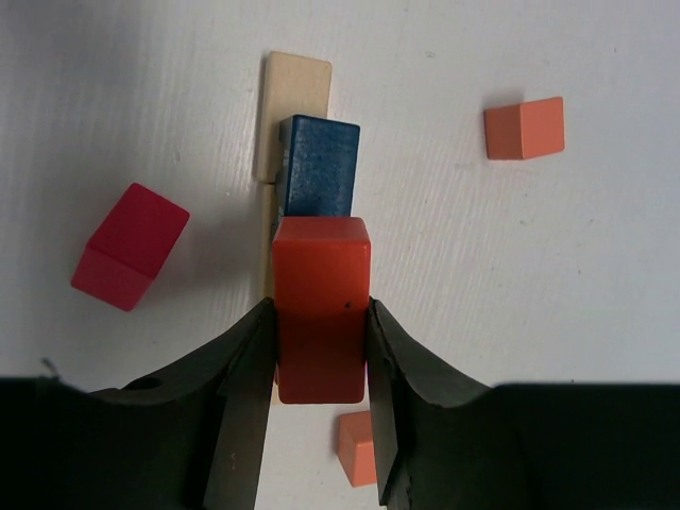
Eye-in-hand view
(1) Please tell me the depth of the orange-red wooden brick located at (x=321, y=271) as seen from the camera.
Solution: approx. 12.5 centimeters
(2) Please report the distance between the lens and the spot at (x=610, y=339).
Solution: approx. 32.3 centimeters
(3) Does the gap between the lens and the spot at (x=47, y=228) exceed 40 centimeters?
Solution: nope
(4) Need the farther of the spot at (x=285, y=333) and the spot at (x=315, y=146) from the camera.
Solution: the spot at (x=315, y=146)
(5) How much distance separates the camera from the spot at (x=330, y=220)?
Solution: approx. 14.4 centimeters
(6) What depth would a depth sensor at the camera report for the spot at (x=617, y=288)?
Solution: approx. 31.3 centimeters
(7) Quick check: how far is the orange-red wooden brick located at (x=321, y=271) from the spot at (x=617, y=288)?
Solution: approx. 28.7 centimeters
